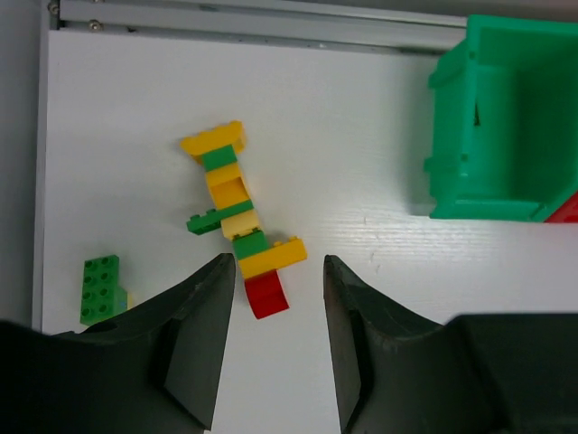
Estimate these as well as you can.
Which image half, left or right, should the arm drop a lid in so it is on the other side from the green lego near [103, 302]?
right
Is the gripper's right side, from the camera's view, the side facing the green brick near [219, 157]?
no
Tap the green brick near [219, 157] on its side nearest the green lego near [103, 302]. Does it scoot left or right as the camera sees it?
right
